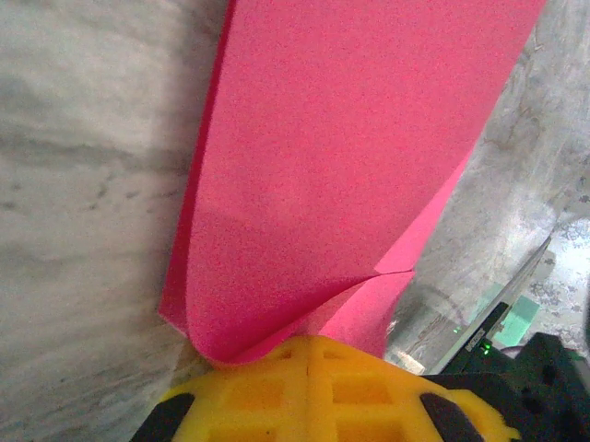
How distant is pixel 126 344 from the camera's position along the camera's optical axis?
0.174 ft

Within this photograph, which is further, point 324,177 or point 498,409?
point 498,409

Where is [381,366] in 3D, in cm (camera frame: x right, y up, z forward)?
(1.6, -2.9, 7.2)

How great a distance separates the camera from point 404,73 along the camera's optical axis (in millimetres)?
73

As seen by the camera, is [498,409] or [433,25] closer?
[433,25]

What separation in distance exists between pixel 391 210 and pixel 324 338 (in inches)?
1.47

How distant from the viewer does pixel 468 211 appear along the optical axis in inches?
6.05

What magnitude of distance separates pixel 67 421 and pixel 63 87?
4.6 centimetres

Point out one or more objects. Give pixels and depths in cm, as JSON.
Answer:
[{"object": "paper", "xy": [350, 157], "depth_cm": 7.3}]

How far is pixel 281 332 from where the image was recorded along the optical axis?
8.0cm

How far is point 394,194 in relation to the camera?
0.308 feet

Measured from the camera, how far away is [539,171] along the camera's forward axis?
235mm

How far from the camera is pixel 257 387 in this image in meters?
0.068

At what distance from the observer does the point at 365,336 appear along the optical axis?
4.83 inches

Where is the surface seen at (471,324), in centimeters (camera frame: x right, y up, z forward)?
(16.9, -10.1, 35.3)

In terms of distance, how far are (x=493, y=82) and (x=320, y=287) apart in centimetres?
8.1

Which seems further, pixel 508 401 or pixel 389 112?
pixel 508 401

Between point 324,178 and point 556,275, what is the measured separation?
68.6 centimetres
